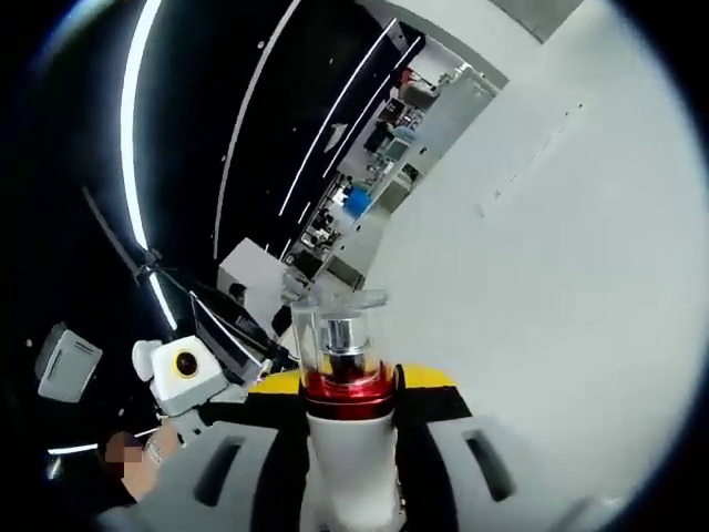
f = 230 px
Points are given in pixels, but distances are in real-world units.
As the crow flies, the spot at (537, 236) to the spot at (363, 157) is 5.34 m.
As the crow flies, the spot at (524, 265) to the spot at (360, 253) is 2.85 m.
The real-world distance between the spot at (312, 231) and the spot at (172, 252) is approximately 3.23 m.
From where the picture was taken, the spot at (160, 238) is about 2.35 m away.
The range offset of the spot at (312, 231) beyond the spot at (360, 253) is 2.34 m.
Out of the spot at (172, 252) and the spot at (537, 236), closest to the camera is the spot at (537, 236).
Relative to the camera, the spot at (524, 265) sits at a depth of 0.19 m.
